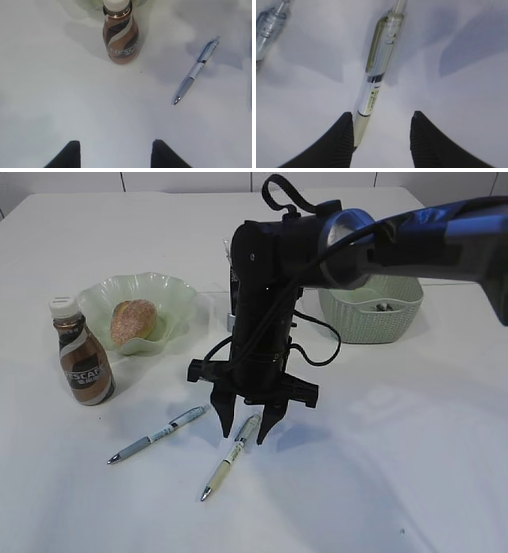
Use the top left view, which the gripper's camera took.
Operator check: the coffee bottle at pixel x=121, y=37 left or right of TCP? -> Right, judging by the image.
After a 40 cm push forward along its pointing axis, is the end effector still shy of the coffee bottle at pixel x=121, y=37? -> No
